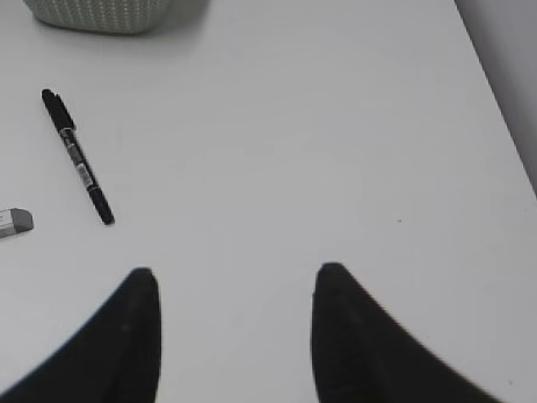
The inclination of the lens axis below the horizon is 54°.
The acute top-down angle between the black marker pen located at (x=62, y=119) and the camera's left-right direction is 59°.
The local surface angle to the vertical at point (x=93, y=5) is 8°.
